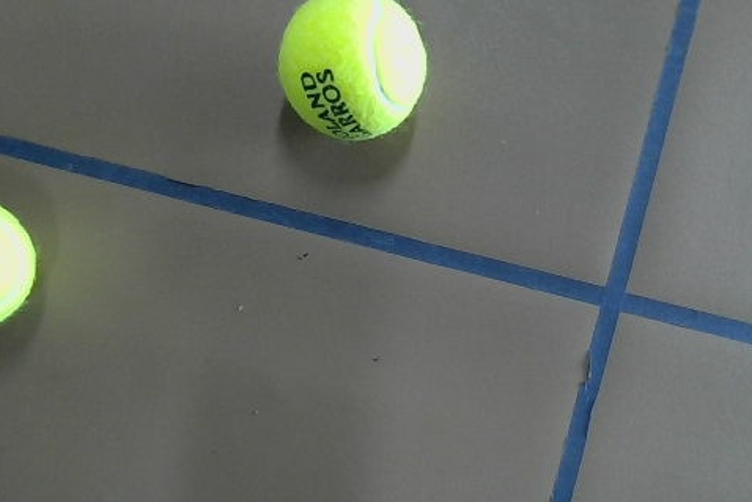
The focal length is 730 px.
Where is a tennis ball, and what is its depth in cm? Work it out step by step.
Position in the image: (351, 49)
Edges: (279, 62), (425, 62)
Size in pixels = 425 − 279 = 146 px
Actual size ≈ 6.6 cm
Distance = focal length × actual size / size in pixels = 730 × 6.6 / 146 = 33.0 cm
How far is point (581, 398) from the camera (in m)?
0.371
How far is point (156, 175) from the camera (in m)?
0.377
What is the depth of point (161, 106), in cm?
37.7
